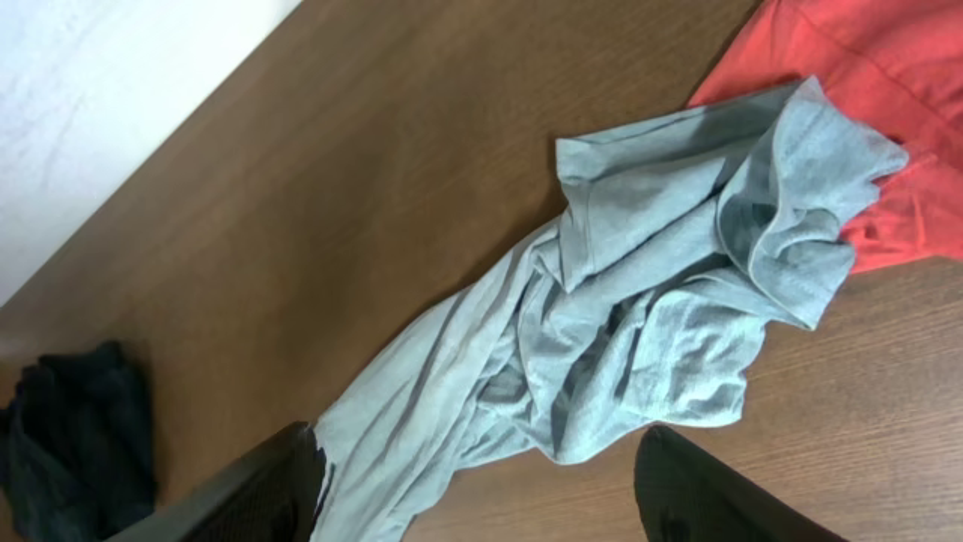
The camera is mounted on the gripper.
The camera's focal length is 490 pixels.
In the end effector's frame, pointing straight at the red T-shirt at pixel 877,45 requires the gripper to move up.
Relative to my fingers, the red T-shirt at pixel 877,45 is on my right.
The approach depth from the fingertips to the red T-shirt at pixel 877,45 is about 0.21 m.
